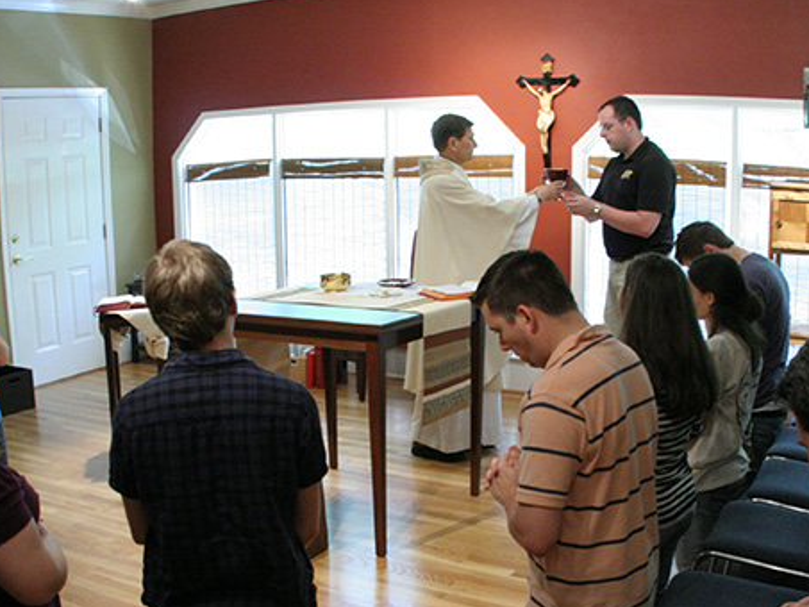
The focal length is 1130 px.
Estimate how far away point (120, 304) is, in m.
5.62
